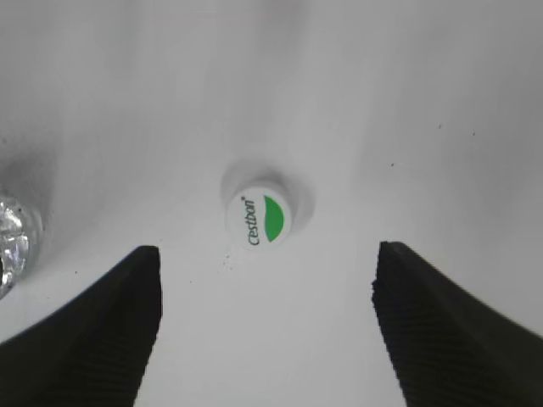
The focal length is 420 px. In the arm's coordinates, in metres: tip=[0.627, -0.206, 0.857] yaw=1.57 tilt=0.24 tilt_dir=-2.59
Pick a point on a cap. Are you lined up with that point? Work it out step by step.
Cap: at (259, 218)
Going straight down, the gripper lands at: (286, 209)
Error right in the picture ~ -0.013 m
Error up in the picture ~ -0.005 m
Picture right, in the arm's axes = (cos(yaw), sin(yaw)) = (cos(1.57), sin(1.57)) = (0.001, 1.000)
Picture up, in the arm's axes = (-sin(yaw), cos(yaw)) = (-1.000, 0.001)
Move = error right * picture right + error up * picture up = -0.013 * (0.001, 1.000) + (-0.005) * (-1.000, 0.001) = (0.005, -0.013) m
Goal = tip + move = (0.627, -0.206) + (0.005, -0.013) = (0.632, -0.219) m
Length of the move = sqrt(0.005**2 + (-0.013)**2) = 0.014 m
Lined up (within 0.02 m)? 0.014 < 0.02, so yes
